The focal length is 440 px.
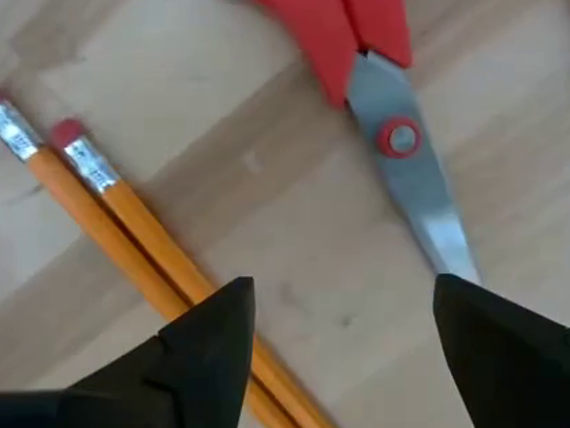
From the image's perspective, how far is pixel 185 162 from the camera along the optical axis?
0.381ft

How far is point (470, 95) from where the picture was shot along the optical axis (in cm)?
11.5

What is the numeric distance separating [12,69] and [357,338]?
0.385ft

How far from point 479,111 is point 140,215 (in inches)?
3.72

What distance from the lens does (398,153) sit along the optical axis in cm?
11.4

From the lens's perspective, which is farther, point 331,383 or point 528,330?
point 331,383

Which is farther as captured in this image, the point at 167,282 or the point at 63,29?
the point at 167,282

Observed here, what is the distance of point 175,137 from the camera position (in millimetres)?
114

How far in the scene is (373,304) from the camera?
132 mm

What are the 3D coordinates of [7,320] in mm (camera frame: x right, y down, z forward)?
(-78, 30, 127)

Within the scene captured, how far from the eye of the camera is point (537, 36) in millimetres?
112

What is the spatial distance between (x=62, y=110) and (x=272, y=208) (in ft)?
0.190

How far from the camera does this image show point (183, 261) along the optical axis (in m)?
0.122

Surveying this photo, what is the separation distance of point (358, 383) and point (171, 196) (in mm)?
83

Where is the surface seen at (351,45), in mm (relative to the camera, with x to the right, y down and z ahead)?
(16, -40, 105)

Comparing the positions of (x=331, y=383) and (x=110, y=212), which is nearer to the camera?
(x=110, y=212)

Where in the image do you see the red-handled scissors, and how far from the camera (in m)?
[368, 64], 0.109 m

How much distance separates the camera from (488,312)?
81 millimetres
